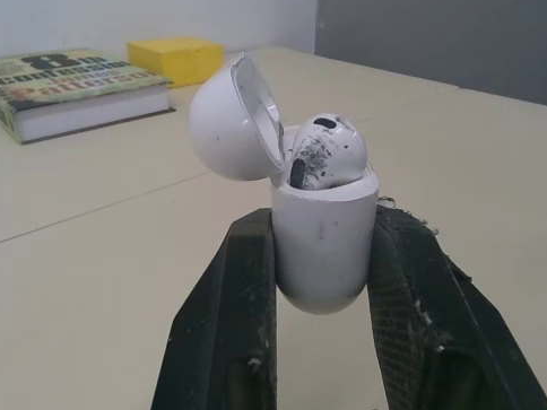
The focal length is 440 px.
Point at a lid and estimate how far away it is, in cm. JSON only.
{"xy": [234, 122], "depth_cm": 7.0}
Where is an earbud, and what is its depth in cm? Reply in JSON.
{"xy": [327, 159], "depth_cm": 7.5}
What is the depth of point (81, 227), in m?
0.279
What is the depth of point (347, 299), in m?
0.084
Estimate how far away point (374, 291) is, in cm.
8.3
